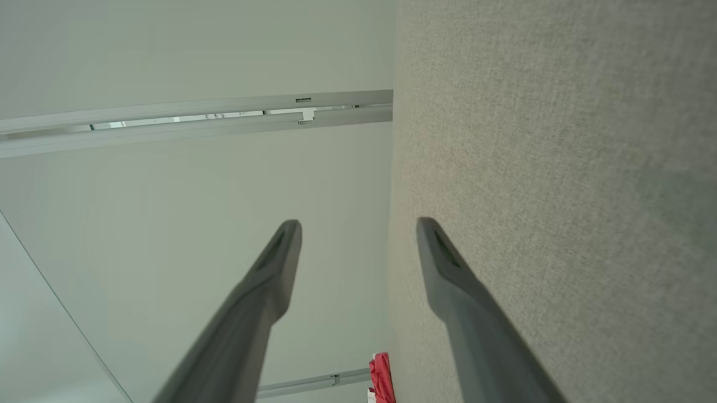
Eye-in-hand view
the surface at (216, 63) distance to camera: 65 centimetres.
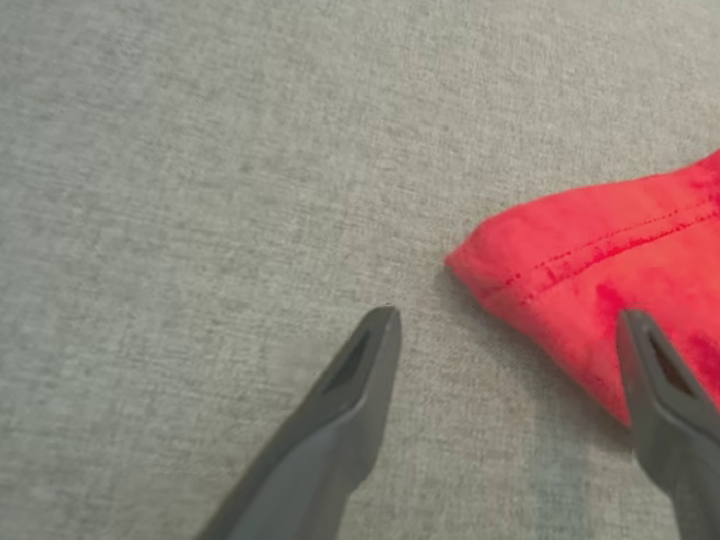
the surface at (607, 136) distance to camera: 16 centimetres.
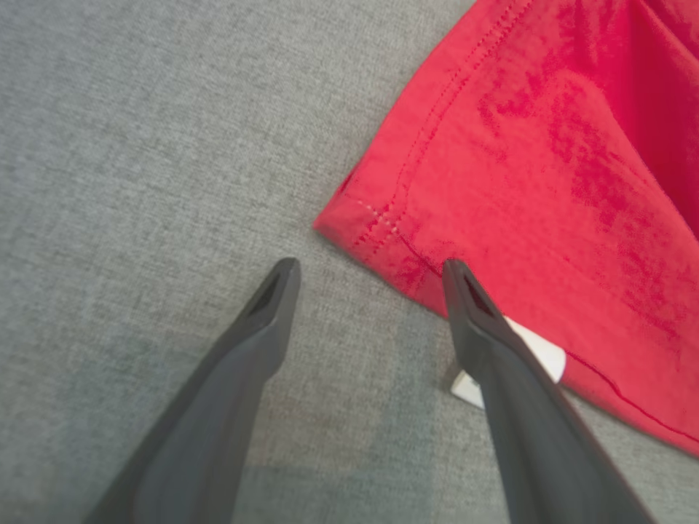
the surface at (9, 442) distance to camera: 8 centimetres.
